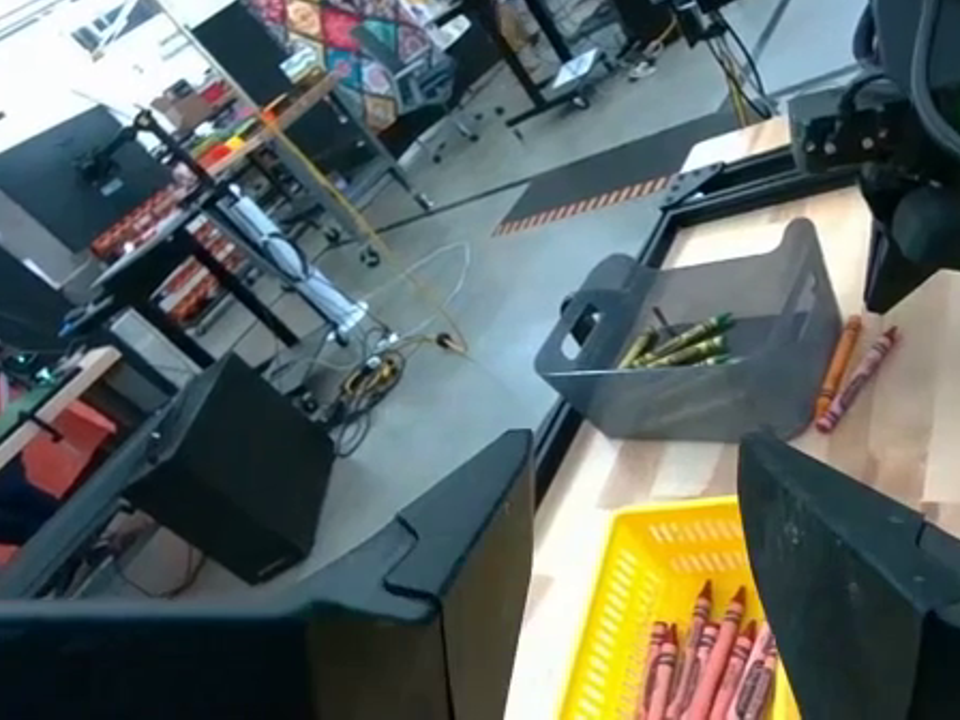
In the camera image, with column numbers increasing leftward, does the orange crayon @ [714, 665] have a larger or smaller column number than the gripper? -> smaller
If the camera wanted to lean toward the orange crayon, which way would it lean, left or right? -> right
